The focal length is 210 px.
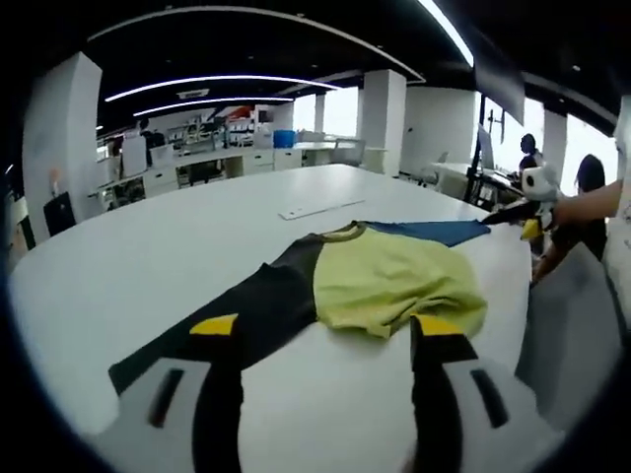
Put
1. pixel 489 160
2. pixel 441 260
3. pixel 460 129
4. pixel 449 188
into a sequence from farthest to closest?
1. pixel 460 129
2. pixel 449 188
3. pixel 489 160
4. pixel 441 260

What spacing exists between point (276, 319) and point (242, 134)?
670.1cm

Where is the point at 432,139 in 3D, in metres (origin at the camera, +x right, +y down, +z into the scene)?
(2.689, -2.268, 4.326)

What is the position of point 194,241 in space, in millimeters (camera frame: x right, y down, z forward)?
(-297, 27, 409)

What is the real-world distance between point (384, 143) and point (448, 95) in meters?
2.296

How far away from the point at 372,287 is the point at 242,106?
761.6cm

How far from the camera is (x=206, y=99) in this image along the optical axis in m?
4.764

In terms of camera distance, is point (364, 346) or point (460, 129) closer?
point (364, 346)

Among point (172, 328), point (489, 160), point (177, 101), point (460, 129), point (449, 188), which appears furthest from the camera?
point (177, 101)

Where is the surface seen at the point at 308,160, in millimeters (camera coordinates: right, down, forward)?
(-278, -1192, 3387)

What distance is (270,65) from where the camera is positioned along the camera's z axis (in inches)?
146.45

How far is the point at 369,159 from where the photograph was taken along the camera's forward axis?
377.9 cm

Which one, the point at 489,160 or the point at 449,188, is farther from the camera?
the point at 449,188

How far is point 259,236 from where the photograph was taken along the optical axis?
0.447 meters

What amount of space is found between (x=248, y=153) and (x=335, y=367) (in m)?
2.437

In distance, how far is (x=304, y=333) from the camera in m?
0.234

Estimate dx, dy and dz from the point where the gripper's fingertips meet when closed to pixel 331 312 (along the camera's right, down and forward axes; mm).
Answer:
(12, 58, 133)

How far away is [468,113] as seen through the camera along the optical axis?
3.433 metres

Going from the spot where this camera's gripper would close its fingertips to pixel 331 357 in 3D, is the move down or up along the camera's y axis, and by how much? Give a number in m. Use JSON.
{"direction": "down", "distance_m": 0.094}

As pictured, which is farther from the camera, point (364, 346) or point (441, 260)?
point (441, 260)

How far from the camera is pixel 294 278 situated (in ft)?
1.055

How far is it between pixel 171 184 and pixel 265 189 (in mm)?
1715

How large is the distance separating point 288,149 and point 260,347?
258.1 cm

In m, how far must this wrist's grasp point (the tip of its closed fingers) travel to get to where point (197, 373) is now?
0.086

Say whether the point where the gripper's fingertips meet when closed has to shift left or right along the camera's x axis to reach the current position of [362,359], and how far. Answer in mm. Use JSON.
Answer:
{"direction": "right", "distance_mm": 46}

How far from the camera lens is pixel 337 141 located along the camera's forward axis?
114.32 inches

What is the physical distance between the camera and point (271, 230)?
0.479m
